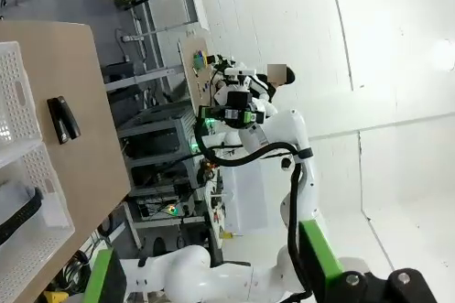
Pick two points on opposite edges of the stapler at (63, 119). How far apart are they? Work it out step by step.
True size ≈ 10.8 cm
Edge pixels: (56, 97), (70, 138)
Size in pixels = √((70 − 56)² + (138 − 97)²) = 43 px
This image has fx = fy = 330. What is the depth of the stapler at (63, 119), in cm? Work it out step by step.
Distance from the camera = focal length × true size ÷ size in pixels = 330 × 10.8 ÷ 43 = 82.9 cm
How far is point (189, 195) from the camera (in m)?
2.663
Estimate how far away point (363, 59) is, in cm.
315.5
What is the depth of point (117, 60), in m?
3.004
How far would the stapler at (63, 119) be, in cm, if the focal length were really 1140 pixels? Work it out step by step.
Distance from the camera = focal length × true size ÷ size in pixels = 1140 × 10.8 ÷ 43 = 286.3 cm
